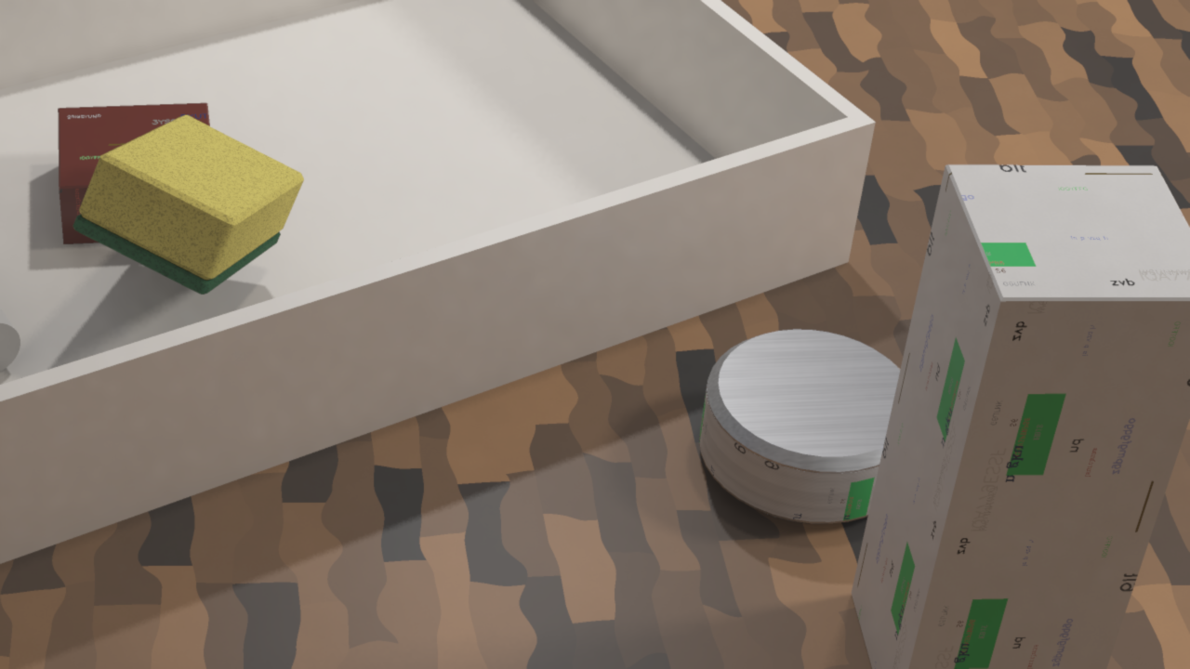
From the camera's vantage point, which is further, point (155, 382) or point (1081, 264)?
point (155, 382)

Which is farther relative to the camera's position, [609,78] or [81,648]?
[609,78]

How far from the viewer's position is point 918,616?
2.413 feet

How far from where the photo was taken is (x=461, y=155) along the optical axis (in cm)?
102.5

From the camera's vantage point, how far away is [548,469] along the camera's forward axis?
34.06 inches

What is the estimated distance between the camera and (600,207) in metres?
0.88

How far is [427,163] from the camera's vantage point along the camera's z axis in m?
1.02

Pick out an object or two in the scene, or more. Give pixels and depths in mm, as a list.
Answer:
- sponge (189, 203): 840 mm

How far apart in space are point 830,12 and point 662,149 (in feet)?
0.57

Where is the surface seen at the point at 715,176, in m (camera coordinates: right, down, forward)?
(0.049, -0.065, 0.904)

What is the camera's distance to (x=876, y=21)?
1160 millimetres

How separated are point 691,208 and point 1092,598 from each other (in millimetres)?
255

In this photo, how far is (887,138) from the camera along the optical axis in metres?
1.07

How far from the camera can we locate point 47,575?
2.619 feet

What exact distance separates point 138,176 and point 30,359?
0.10 meters

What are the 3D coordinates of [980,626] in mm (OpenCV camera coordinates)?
(129, 98, 739)

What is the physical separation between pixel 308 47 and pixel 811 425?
374 mm

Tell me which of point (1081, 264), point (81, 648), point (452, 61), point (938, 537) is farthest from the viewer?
point (452, 61)
